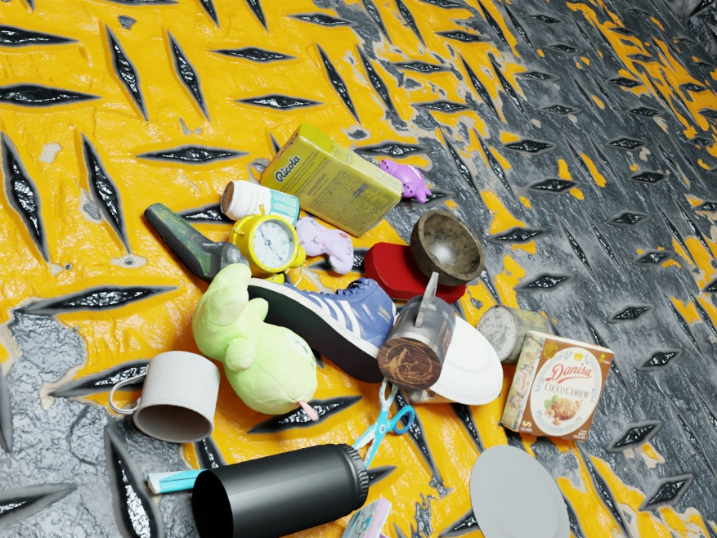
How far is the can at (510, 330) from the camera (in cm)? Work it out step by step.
Opposite edges: (497, 355), (546, 317)
True size ~ 9.5 cm
Size in pixels = sqrt((546 - 497)**2 + (355 - 317)**2) = 62 px
Focal length ~ 750 px
Distance from the camera = focal length * true size / size in pixels = 750 * 9.5 / 62 = 114.9 cm
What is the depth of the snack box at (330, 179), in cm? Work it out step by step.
Opposite edges: (279, 149), (385, 215)
True size ~ 18.0 cm
Size in pixels = sqrt((385 - 279)**2 + (215 - 149)**2) = 125 px
Distance from the camera = focal length * true size / size in pixels = 750 * 18.0 / 125 = 108.0 cm
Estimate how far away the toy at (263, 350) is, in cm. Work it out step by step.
Opposite edges: (210, 283), (315, 419)
True size ~ 19.8 cm
Size in pixels = sqrt((315 - 210)**2 + (419 - 283)**2) = 172 px
Distance from the camera = focal length * true size / size in pixels = 750 * 19.8 / 172 = 86.3 cm
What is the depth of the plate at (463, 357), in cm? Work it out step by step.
Opposite edges: (461, 317), (413, 402)
True size ~ 13.7 cm
Size in pixels = sqrt((461 - 413)**2 + (402 - 317)**2) = 98 px
Distance from the camera = focal length * true size / size in pixels = 750 * 13.7 / 98 = 104.8 cm
